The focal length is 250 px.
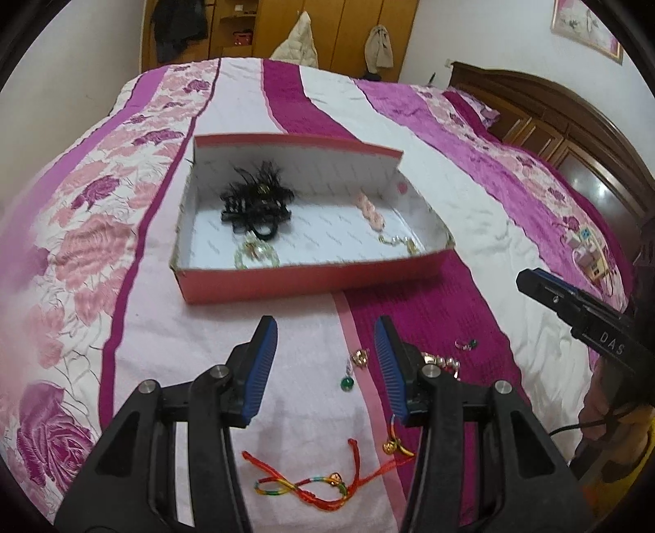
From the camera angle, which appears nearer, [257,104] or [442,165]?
[442,165]

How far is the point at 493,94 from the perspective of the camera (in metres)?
1.135

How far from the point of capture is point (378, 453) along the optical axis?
14.0 centimetres

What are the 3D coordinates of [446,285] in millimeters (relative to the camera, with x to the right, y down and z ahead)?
(144, 29, 268)

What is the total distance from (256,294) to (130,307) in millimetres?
121

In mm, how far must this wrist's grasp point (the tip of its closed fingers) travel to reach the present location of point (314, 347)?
70

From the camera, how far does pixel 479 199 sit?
0.464 meters

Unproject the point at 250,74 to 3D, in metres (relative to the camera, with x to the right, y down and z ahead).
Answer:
(-0.318, -0.821, 0.848)

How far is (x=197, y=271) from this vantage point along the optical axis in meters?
0.165

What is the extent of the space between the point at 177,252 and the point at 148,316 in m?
0.065

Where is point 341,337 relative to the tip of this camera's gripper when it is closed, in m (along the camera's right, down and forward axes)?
(0.016, 0.029, 0.072)

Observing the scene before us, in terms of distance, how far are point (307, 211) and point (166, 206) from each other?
180 millimetres

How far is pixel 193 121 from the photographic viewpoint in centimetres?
49.6

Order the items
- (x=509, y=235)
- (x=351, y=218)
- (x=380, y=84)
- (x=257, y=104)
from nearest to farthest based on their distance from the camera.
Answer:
(x=351, y=218) < (x=509, y=235) < (x=257, y=104) < (x=380, y=84)

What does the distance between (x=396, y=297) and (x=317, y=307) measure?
0.082 m

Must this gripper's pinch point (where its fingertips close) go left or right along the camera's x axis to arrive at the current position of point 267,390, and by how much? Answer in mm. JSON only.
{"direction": "left", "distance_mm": 39}

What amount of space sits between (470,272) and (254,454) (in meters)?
0.310

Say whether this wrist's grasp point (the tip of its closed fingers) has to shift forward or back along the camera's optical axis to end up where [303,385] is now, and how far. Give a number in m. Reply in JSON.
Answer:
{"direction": "forward", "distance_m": 0.038}

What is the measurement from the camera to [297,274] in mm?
193

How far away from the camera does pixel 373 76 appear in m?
2.079

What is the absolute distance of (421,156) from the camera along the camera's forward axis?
562 mm

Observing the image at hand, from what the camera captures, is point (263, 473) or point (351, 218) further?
point (351, 218)

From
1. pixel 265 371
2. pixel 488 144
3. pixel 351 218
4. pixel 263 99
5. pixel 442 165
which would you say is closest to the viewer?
pixel 265 371

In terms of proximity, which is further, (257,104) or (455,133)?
(455,133)

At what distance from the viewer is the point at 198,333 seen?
0.582 ft

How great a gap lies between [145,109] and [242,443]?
94.9 centimetres

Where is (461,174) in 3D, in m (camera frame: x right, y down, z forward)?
(0.356, -0.221, 0.547)
